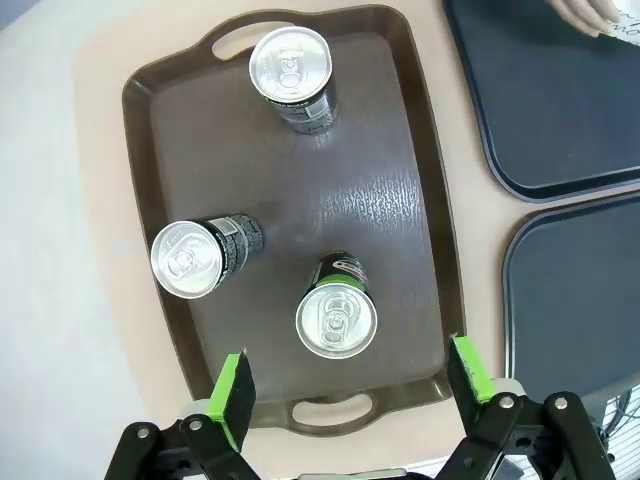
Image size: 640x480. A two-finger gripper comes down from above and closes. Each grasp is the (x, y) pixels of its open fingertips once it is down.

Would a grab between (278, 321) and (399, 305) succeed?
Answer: Yes

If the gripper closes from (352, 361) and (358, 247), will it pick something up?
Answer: Yes

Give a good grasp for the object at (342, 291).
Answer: [[287, 303], [388, 309]]

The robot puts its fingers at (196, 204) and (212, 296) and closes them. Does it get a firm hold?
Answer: Yes

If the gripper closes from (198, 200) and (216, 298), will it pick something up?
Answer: Yes

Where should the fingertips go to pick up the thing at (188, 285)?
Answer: [[181, 206], [224, 296]]

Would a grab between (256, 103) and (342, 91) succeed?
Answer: Yes

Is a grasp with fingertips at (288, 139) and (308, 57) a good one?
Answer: No

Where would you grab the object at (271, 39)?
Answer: [[249, 101], [345, 57]]

